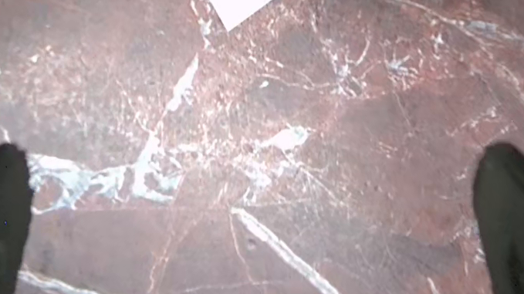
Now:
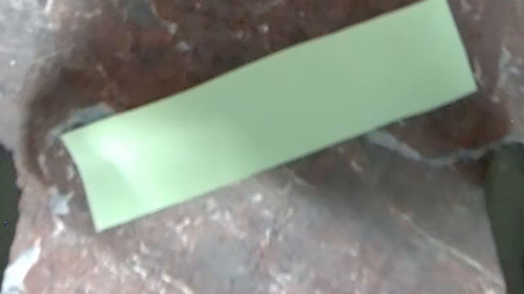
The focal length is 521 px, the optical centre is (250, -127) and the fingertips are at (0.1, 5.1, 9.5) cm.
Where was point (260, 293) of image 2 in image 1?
[318, 55]
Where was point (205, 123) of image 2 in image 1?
out of view
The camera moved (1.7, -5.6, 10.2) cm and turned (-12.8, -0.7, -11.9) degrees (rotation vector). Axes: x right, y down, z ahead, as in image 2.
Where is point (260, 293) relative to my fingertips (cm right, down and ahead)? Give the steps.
Same point in image 1: (318, 55)
Lens distortion: small
Corrected for the turn = (318, 55) rotated by (12.8, 0.7, 11.9) degrees = (295, -57)
Shift in y = -57 − 293 = -350 px
Pixels from centre = -57 − (-127) = 70 px
Depth = (focal length × move down − pixels from centre × move ahead) / shift = (521 × (-5.6) − 70 × 10.2) / (-350) = (-2917.6 − 714) / (-350) = -3631.6 / (-350) = 10.4 cm
Right of the camera ≈ 0.2 cm
Down from the camera ≈ 7.9 cm
From the fingertips = (right, down, depth) − fingertips = (0.2, 7.9, 10.4) − (0.1, 5.1, 9.5) = (0.1, 2.8, 0.9) cm
Between the fingers? no
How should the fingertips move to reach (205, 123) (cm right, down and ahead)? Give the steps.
Same point in image 1: out of view, so can't triangulate
Depth by eye ≈ 9.7 cm
Right of the camera ≈ -0.8 cm
Down from the camera ≈ 4.4 cm
From the fingertips = (right, down, depth) − fingertips = (-0.8, 4.4, 9.7) − (0.1, 5.1, 9.5) = (-0.9, -0.7, 0.2) cm
Between the fingers? maybe
